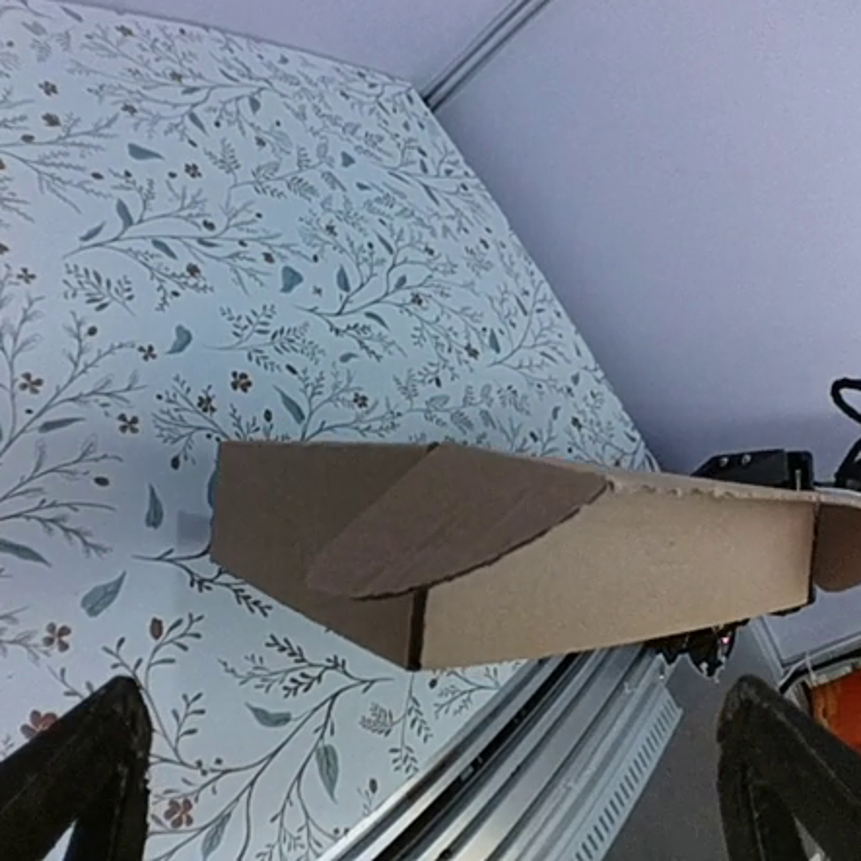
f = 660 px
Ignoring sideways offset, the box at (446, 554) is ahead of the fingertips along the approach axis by 5.4 centimeters.
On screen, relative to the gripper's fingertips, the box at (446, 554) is higher.
